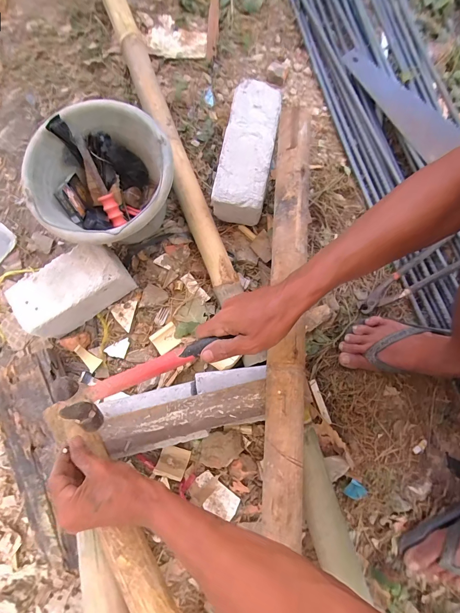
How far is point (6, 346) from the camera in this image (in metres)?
0.626

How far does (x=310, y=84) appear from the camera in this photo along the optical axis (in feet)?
2.271

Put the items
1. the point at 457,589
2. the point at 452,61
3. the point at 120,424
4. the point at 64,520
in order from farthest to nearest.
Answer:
1. the point at 452,61
2. the point at 457,589
3. the point at 120,424
4. the point at 64,520

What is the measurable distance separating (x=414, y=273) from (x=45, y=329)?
73.6cm

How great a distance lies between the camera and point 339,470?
545 mm

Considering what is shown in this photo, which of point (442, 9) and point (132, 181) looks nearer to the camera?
point (132, 181)

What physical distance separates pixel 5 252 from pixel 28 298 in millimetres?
205

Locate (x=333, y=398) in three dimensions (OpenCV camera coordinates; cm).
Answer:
(20.1, 18.0, 57.3)

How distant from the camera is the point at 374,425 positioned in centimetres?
56.0

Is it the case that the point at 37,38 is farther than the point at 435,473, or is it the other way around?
the point at 37,38

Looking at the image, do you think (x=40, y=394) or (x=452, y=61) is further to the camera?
(x=452, y=61)

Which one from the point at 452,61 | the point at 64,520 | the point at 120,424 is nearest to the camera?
the point at 64,520

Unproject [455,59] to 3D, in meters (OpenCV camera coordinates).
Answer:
(0.543, -0.596, 0.707)

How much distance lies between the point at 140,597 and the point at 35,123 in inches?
37.06

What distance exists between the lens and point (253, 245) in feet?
2.106

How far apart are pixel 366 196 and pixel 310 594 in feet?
2.205

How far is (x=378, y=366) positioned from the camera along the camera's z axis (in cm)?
54.9

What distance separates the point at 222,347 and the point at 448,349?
37.2 centimetres

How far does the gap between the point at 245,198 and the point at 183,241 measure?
174mm

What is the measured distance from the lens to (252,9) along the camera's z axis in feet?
2.381

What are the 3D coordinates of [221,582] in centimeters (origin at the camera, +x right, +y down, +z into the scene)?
(-0.8, 25.5, 27.0)

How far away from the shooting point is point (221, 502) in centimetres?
56.1

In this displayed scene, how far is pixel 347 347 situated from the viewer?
1.908ft
